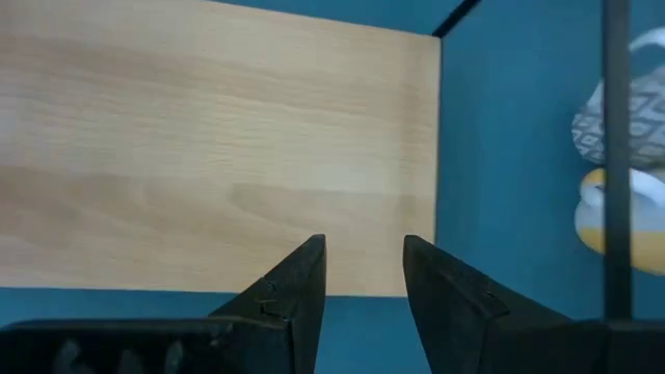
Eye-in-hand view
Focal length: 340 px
### Locate the white handle at 649,35 first; is the wooden board at 218,126 on its left or right side in the image?
(A) right (B) left
B

### For reaching the white handle at 649,35, does the wooden board at 218,126 go up or down in the picture?
(A) up (B) down
A

### Would the fingertips end up beyond the wooden board at 218,126 if the gripper moved forward exactly 6.6 cm?
(A) Yes (B) No
B

